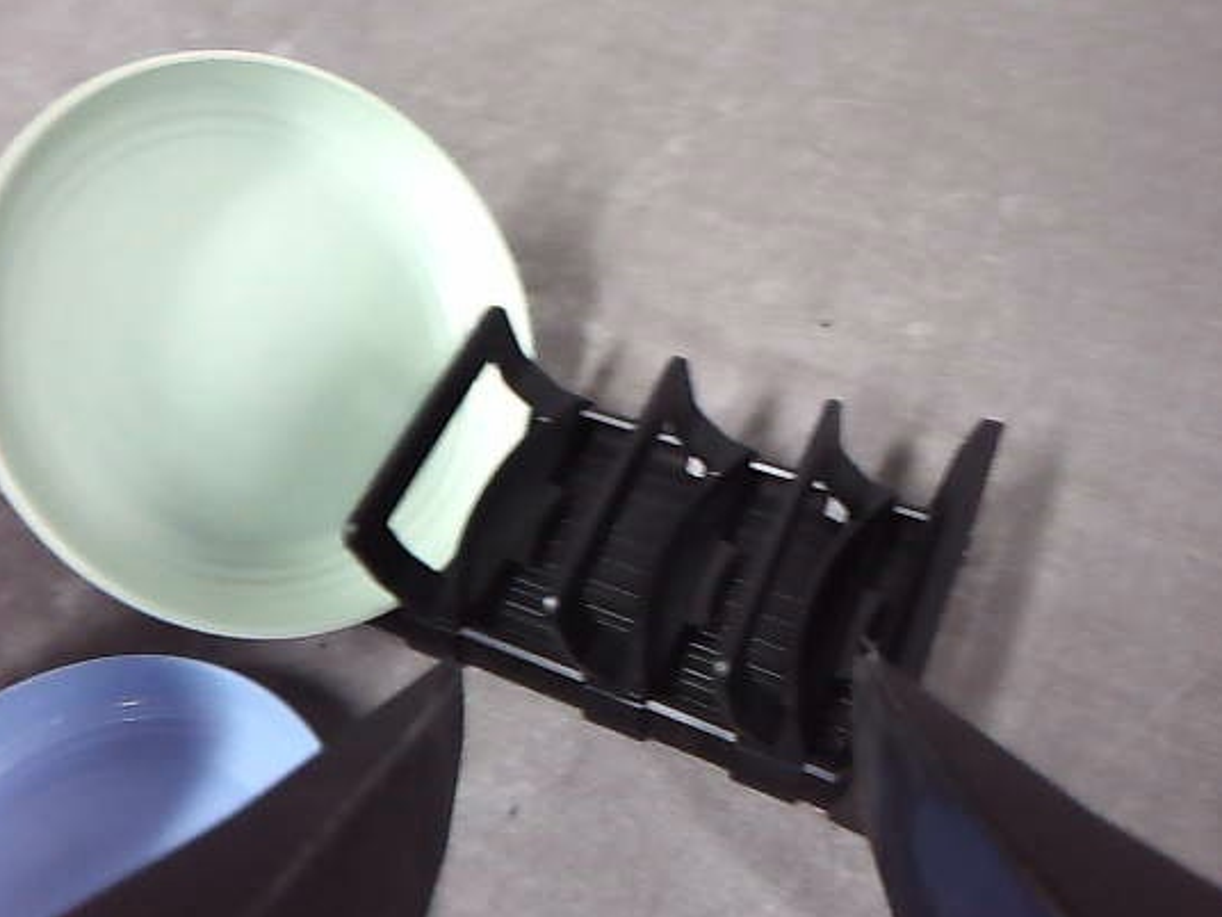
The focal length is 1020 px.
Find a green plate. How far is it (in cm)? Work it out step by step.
Location: (226, 265)
Edge pixels: (93, 579), (349, 85)
Size in pixels = √((349 - 93)² + (579 - 85)²) = 556 px
Real size ≈ 19.2 cm
Depth = focal length · real size / size in pixels = 1020 · 19.2 / 556 = 35.2 cm
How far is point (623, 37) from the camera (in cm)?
57.9
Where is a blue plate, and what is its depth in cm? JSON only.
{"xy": [74, 778], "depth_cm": 37.2}
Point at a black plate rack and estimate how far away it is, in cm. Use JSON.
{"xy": [687, 587], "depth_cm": 37.4}
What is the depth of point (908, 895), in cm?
10.0
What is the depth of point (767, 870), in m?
0.334
